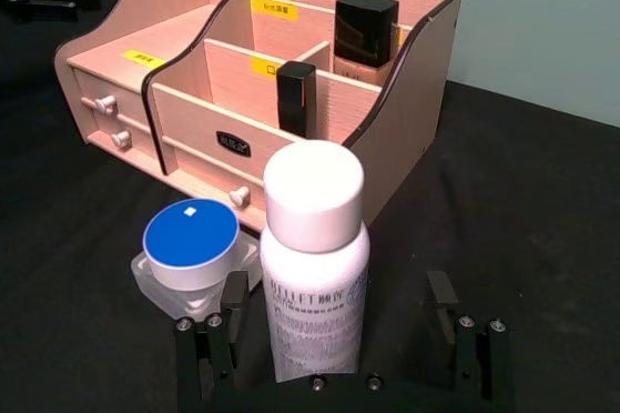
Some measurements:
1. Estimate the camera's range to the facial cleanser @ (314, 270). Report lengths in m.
0.155 m
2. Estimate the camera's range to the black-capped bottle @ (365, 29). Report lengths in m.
0.287 m
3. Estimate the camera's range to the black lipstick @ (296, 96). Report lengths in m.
0.263 m
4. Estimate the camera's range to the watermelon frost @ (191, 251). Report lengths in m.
0.235 m
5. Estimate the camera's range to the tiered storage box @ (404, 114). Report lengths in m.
0.305 m
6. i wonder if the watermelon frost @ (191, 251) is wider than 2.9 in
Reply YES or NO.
NO
